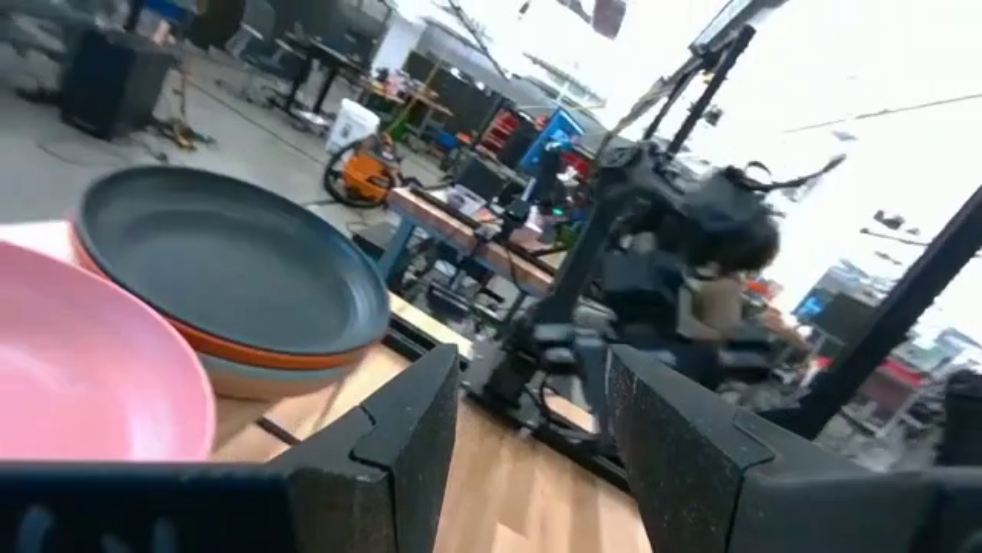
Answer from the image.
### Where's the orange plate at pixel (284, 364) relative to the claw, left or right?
left

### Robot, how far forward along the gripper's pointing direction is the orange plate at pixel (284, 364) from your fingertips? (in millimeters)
144

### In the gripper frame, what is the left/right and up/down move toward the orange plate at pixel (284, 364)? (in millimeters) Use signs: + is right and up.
-126, -82

